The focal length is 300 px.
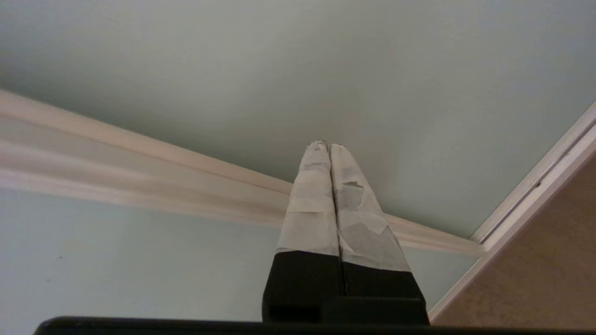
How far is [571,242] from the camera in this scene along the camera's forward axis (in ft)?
2.19

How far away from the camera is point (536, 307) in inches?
26.31

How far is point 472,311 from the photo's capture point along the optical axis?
2.422 ft

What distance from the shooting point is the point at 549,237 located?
0.69 m

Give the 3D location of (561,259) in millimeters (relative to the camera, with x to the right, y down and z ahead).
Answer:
(595, 204, 668)

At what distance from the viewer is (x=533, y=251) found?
70.0cm

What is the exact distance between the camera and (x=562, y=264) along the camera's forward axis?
2.176 feet

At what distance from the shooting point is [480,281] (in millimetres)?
744

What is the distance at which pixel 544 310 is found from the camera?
2.163ft

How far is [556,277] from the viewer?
0.66 m
